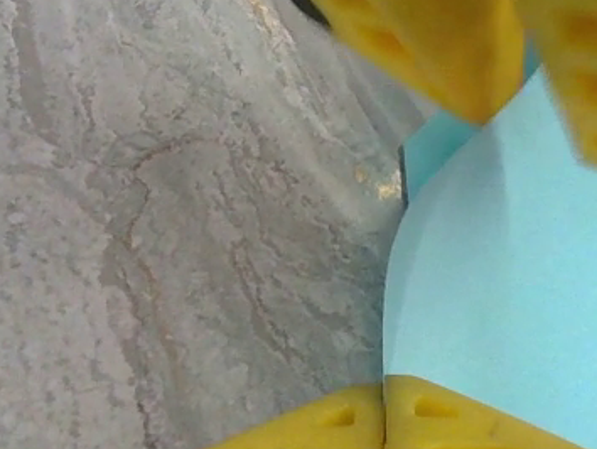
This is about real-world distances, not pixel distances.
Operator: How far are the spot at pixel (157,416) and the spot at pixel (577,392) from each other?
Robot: 3.7 inches
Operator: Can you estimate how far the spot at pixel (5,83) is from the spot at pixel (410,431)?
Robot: 4.8 inches
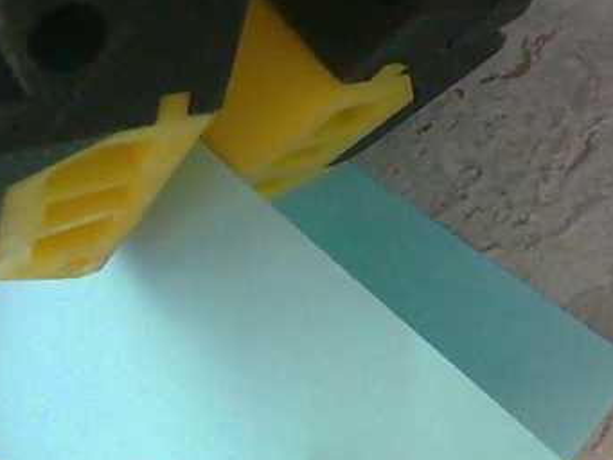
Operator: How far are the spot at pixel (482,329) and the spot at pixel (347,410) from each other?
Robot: 1.7 inches
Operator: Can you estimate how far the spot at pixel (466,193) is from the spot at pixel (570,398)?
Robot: 1.6 inches
